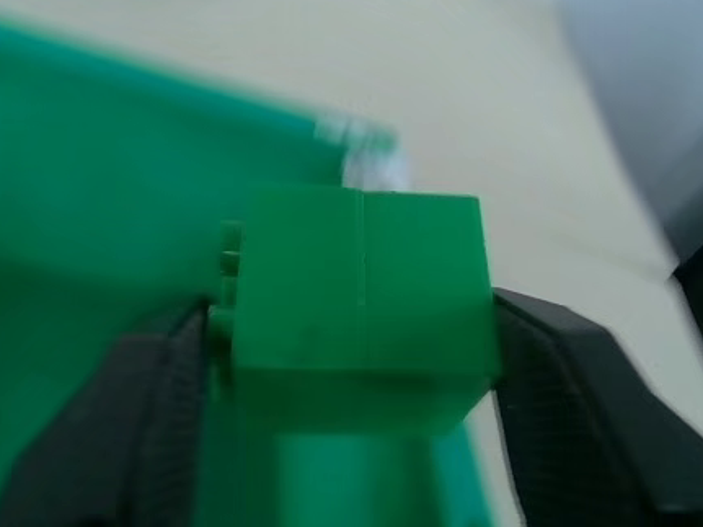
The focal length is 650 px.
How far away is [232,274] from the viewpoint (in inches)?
4.13

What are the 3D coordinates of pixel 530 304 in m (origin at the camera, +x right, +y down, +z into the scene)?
(0.026, 0.006, 0.094)

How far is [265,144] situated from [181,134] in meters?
0.024

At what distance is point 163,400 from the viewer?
70 millimetres

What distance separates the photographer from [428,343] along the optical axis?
0.093 m

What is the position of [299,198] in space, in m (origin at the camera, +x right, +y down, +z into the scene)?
(-0.008, -0.010, 0.102)

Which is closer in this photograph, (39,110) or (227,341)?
(227,341)

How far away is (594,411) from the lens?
6.7 centimetres

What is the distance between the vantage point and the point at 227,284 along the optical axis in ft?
0.336

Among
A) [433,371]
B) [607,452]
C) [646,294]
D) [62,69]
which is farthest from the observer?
[646,294]

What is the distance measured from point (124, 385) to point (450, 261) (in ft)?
0.170

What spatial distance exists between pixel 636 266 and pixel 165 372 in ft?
1.414

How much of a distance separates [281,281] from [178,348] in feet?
0.066

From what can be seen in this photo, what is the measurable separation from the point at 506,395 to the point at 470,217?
0.028 m

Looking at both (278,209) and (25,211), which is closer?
(278,209)

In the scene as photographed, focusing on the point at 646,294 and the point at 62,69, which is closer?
the point at 62,69

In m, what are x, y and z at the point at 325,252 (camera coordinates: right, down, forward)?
(-0.004, -0.002, 0.098)

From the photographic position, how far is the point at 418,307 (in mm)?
95

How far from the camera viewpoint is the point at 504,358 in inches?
3.67

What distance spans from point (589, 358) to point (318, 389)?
3.9cm

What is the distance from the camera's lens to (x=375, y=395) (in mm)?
98

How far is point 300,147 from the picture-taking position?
187mm

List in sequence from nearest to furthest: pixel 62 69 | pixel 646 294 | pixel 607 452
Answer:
pixel 607 452, pixel 62 69, pixel 646 294
